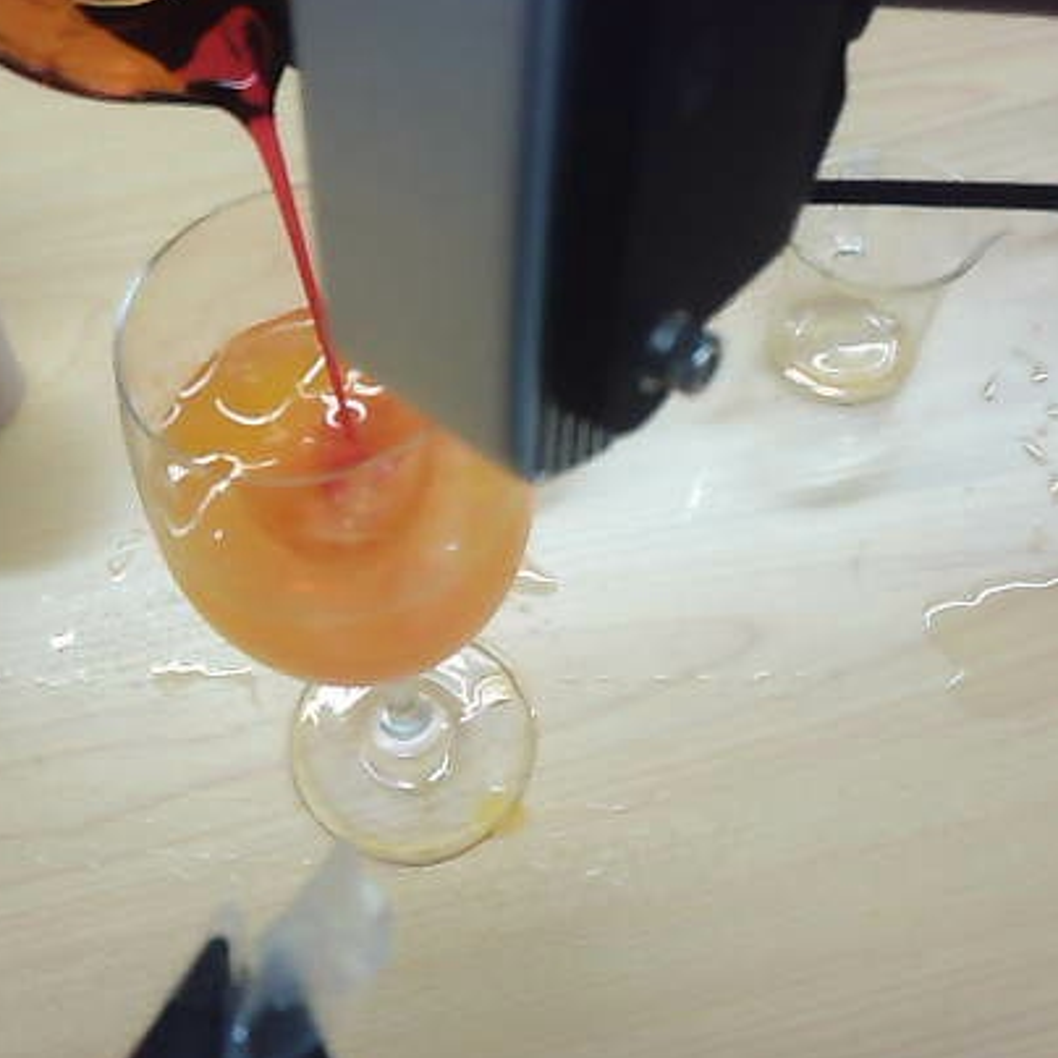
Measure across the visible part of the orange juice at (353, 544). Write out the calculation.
Actual size ≈ 7.2 cm
Endpoints: (173, 405), (472, 636)
Size in pixels = √((472 - 173)² + (636 - 405)²) = 378 px
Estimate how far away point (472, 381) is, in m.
0.100
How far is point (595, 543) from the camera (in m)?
0.395
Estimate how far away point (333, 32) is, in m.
0.087
